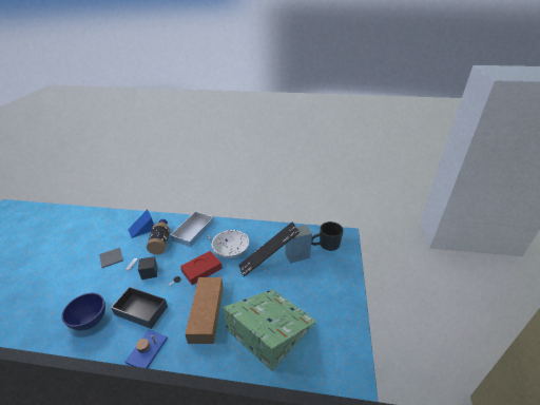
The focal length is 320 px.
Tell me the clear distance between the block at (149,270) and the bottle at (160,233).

2.1in

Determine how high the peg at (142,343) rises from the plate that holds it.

0.7in

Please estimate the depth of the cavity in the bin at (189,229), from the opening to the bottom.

1.0in

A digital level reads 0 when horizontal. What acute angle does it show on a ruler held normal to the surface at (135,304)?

90°

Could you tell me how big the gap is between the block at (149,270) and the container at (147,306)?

2.1in

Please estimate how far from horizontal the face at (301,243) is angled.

90°

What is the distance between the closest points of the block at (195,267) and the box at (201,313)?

0.8in

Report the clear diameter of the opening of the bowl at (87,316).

3.7in

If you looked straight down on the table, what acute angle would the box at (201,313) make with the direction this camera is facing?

1°

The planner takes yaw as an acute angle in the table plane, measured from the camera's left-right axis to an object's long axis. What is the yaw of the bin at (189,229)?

65°

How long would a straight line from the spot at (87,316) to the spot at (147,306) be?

6.2in

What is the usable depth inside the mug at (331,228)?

2.5in

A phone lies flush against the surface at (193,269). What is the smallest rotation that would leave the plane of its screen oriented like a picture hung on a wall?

87°

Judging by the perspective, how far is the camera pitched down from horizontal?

36°

